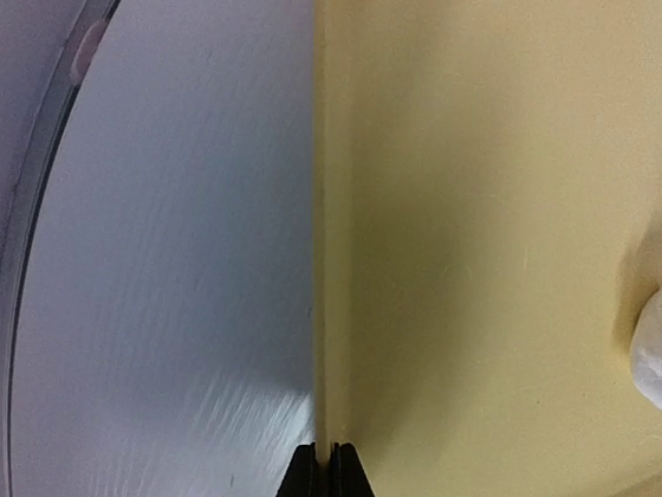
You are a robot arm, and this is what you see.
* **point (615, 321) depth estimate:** 11.2 centimeters
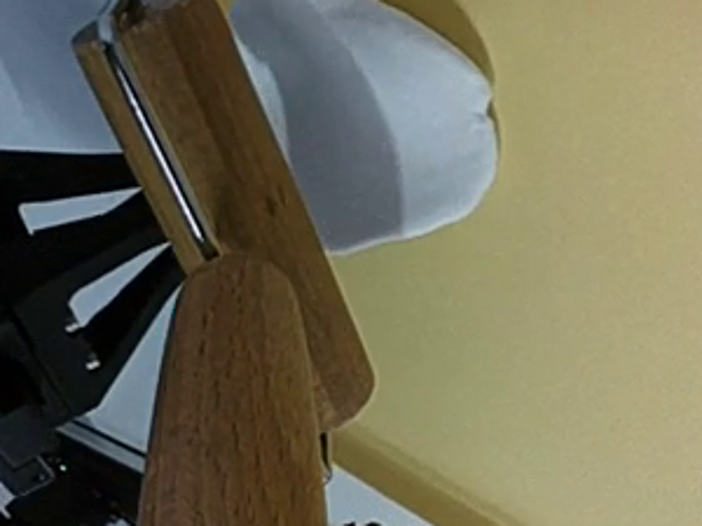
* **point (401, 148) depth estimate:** 20.0 centimeters
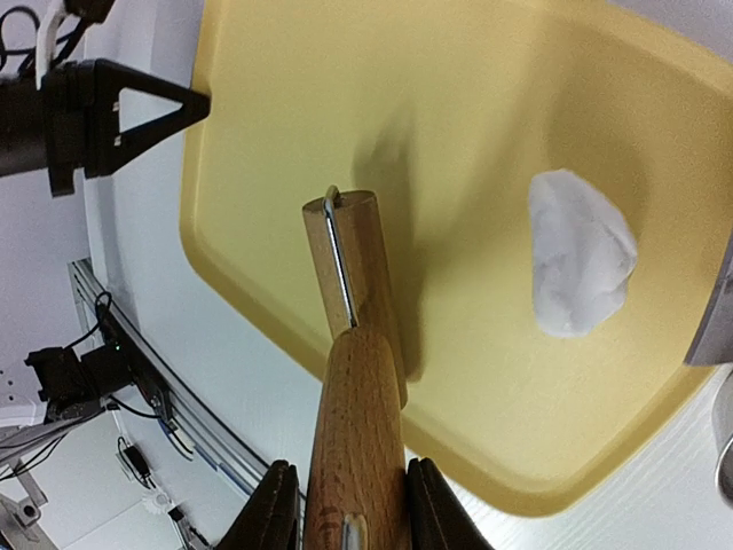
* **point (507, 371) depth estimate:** 16.7 centimeters
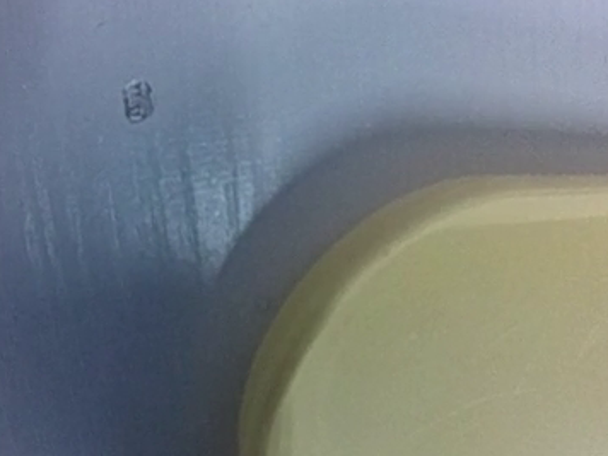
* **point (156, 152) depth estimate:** 6.7 centimeters
